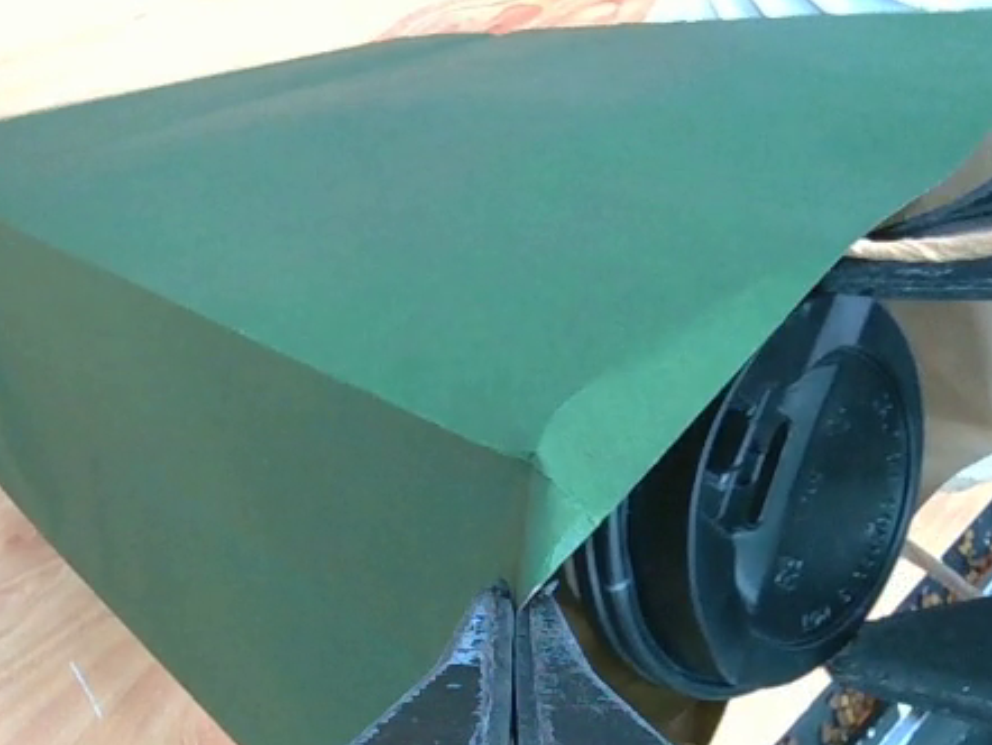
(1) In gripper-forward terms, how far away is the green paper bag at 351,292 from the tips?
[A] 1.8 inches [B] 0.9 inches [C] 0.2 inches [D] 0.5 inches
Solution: [A] 1.8 inches
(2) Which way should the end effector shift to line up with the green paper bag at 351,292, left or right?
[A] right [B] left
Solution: [B] left
